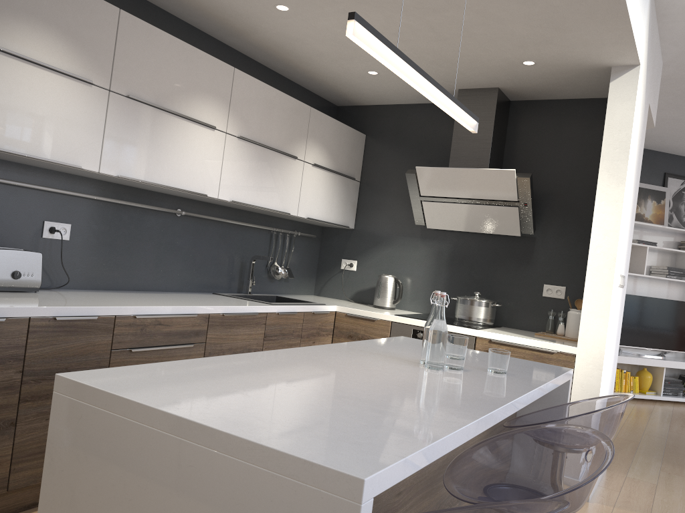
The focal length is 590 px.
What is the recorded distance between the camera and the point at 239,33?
368 cm

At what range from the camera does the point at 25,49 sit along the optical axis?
97.5 inches

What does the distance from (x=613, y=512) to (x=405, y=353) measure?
6.03ft

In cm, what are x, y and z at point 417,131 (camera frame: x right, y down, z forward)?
(60, -100, 472)

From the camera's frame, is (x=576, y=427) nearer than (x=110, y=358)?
Yes

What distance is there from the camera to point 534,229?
4.11 meters

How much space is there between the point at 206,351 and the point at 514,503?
7.10ft

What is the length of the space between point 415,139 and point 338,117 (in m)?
0.77

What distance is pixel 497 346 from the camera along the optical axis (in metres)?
3.68

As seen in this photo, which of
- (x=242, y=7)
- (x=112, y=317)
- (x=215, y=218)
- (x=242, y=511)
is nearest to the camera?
(x=242, y=511)

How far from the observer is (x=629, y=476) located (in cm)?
391

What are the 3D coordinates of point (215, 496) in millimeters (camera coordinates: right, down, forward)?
(-229, 434, 1072)

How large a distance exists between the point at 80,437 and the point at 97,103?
1.97m

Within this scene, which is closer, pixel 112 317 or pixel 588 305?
pixel 112 317

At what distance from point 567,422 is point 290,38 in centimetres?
275

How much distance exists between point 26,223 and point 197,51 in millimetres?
1286

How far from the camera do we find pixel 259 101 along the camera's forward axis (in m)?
3.77

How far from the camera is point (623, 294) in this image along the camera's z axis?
3874mm

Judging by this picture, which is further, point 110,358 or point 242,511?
point 110,358

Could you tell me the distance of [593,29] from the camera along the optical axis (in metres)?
2.99

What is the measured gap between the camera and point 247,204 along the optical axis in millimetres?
3749

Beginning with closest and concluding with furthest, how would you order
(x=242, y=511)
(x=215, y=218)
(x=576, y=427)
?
(x=242, y=511)
(x=576, y=427)
(x=215, y=218)

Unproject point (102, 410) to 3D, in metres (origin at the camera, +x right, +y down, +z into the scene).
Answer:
(-0.50, 0.32, 1.24)
